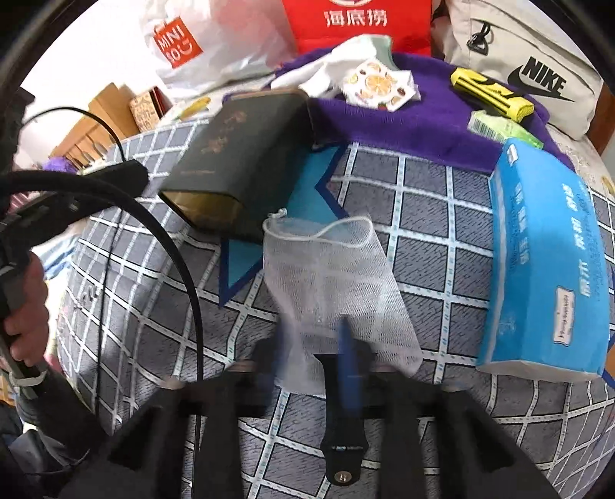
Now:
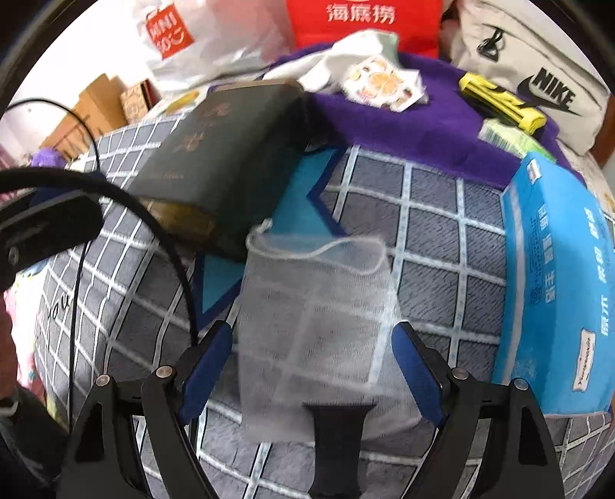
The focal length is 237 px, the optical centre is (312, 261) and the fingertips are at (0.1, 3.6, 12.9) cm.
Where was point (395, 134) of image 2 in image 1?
[390, 130]
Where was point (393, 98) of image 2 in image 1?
[388, 98]
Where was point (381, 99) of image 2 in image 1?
[378, 99]
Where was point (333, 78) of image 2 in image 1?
[333, 83]
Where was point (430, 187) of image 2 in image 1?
[422, 174]
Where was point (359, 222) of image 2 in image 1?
[359, 206]
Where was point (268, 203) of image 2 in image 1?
[282, 193]
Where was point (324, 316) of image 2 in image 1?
[331, 284]
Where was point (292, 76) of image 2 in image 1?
[297, 84]
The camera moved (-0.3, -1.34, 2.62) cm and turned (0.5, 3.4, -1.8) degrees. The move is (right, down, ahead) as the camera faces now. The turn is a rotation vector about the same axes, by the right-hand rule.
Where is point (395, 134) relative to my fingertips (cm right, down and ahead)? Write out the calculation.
Same point in image 1: (390, 130)
Lens distortion: too large to triangulate
Estimated depth ≈ 14.5 cm
Right of the camera ≈ 6.0 cm
Down from the camera ≈ -9.1 cm
From the fingertips = (right, down, depth) − fingertips = (6.0, -9.1, 14.5) − (0.1, 3.6, 12.9) = (5.9, -12.7, 1.6) cm
Between the fingers? no
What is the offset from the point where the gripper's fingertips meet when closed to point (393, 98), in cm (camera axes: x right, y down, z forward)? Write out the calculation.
Same point in image 1: (388, 98)
Lens distortion: too large to triangulate
Estimated depth ≈ 17.6 cm
Right of the camera ≈ 7.6 cm
Down from the camera ≈ -15.4 cm
From the fingertips = (right, down, depth) − fingertips = (7.6, -15.4, 17.6) − (0.1, 3.6, 12.9) = (7.5, -19.0, 4.7) cm
Between the fingers? no
